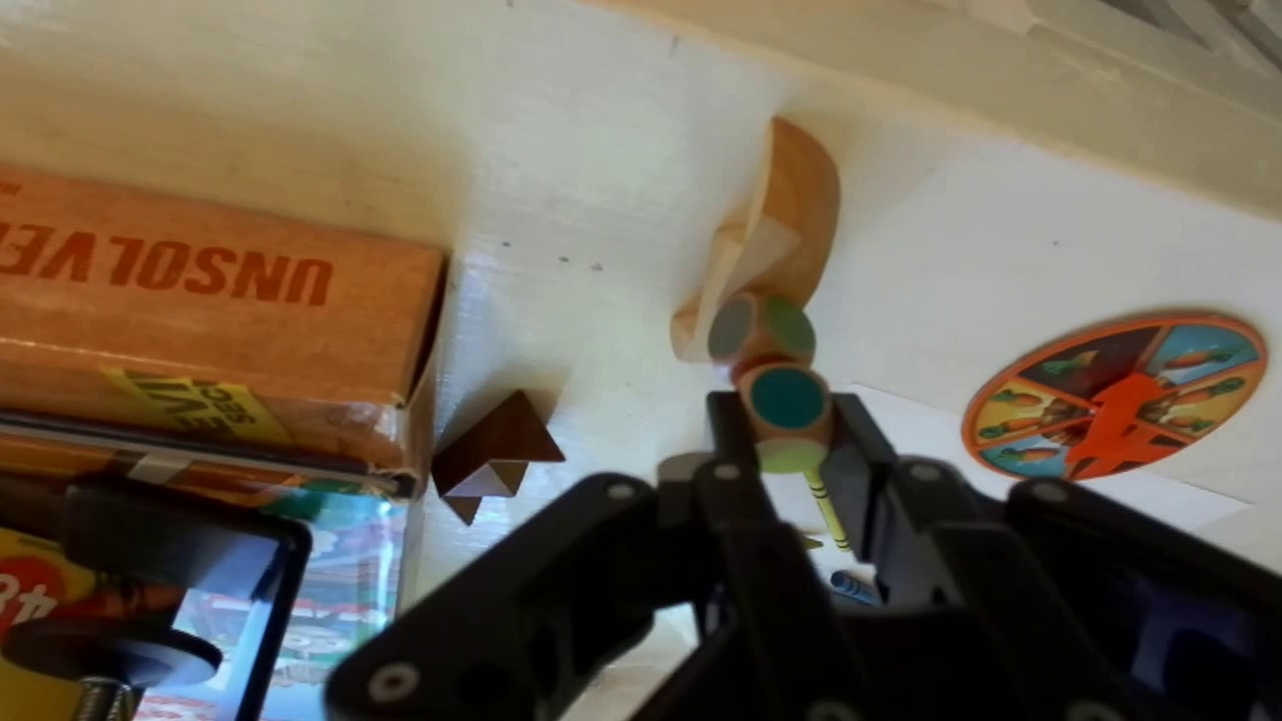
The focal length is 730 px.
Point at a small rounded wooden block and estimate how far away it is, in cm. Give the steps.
Location: (785, 397)
Endpoints: (775, 362), (806, 470)
Size in the image = √((806 − 775)² + (470 − 362)²) = 112 px
True size ≈ 2.5 cm
Distance from the camera = focal length × true size / size in the image = 730 × 2.5 / 112 = 16.3 cm
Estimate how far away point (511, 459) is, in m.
0.24
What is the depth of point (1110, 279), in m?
0.21
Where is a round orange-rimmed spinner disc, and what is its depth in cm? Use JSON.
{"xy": [1110, 399], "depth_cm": 23.8}
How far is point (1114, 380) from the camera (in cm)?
23.6
